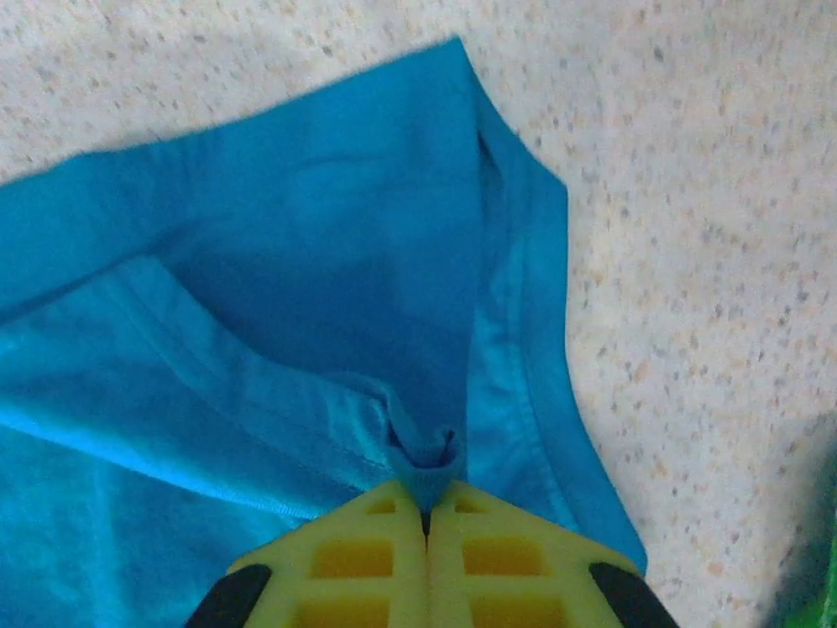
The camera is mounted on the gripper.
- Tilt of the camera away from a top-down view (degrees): 12
